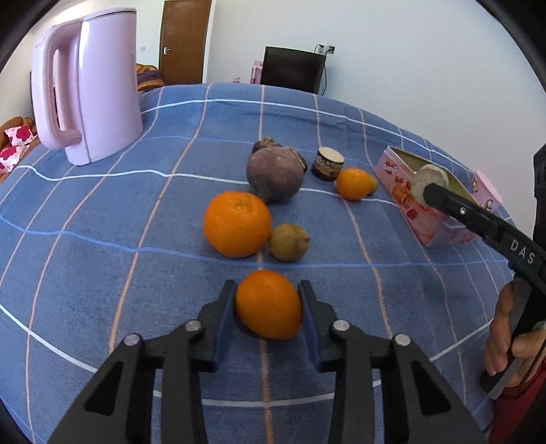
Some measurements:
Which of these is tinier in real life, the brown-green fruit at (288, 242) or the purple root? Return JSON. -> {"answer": "brown-green fruit"}
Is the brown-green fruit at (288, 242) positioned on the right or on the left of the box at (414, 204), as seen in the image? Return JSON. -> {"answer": "left"}
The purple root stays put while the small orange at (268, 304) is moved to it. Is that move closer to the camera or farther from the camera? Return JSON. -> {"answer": "farther"}
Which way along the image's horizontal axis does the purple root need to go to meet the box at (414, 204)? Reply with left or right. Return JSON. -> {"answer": "right"}
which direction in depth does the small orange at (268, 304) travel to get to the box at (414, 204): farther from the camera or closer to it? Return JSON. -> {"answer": "farther"}
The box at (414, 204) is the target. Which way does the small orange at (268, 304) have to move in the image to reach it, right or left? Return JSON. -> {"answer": "right"}
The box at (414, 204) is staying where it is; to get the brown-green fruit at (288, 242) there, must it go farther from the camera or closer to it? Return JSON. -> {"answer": "farther"}
